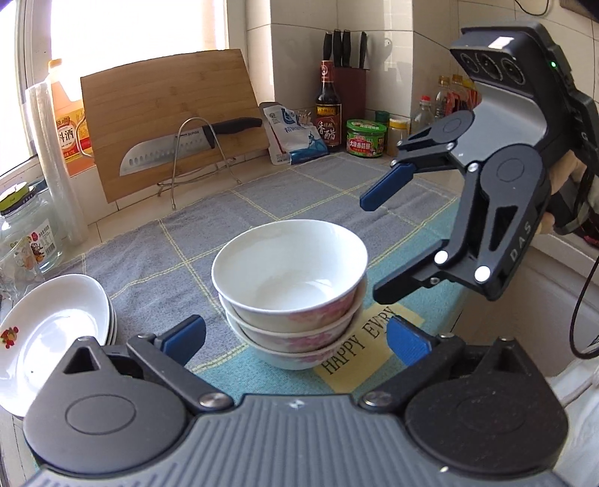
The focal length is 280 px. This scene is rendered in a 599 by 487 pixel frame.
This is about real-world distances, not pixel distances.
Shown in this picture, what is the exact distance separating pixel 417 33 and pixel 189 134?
2.036 ft

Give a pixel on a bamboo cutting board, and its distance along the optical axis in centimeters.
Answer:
[168, 116], 44.2 centimeters

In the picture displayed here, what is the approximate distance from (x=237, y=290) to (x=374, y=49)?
0.759 m

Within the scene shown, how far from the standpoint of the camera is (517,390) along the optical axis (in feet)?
0.160

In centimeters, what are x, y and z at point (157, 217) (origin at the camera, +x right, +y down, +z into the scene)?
(-24.9, -6.1, 45.5)

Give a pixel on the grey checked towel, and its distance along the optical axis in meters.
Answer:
(149,270), 0.333 meters

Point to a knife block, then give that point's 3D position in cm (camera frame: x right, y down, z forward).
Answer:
(347, 93), at (13.7, -42.1, 65.5)

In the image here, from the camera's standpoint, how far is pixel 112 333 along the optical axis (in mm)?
212

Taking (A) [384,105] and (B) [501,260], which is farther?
(A) [384,105]

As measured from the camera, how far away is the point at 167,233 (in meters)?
0.403

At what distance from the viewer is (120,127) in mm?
389

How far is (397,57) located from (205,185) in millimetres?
590

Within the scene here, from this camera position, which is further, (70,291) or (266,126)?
(266,126)

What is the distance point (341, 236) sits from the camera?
8.43 inches

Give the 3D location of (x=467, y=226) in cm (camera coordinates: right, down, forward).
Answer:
(8.1, -1.2, 11.4)

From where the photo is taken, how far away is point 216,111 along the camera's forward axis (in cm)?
49.8

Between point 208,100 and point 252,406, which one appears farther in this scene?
point 208,100

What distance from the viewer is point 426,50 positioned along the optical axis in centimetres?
55.9

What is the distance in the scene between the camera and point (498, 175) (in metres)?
0.111

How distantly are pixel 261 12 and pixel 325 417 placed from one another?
2.642ft
